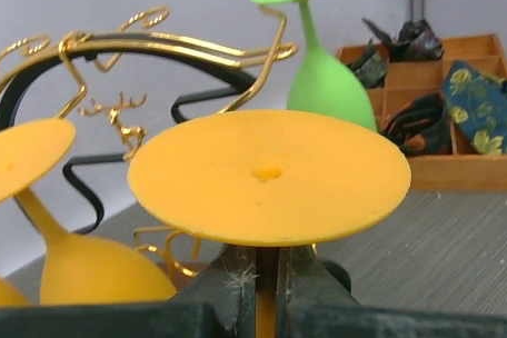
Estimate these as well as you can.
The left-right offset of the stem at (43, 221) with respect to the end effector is 11.6 centimetres left.
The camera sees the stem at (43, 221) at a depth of 22.3 centimetres.
